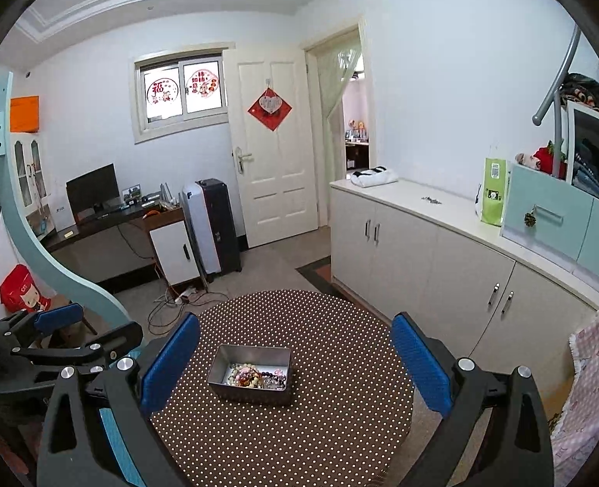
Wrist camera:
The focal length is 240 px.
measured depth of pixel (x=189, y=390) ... 0.387 m
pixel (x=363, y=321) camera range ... 0.543 m
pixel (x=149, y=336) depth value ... 1.365 m
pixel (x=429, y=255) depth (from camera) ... 0.968 m
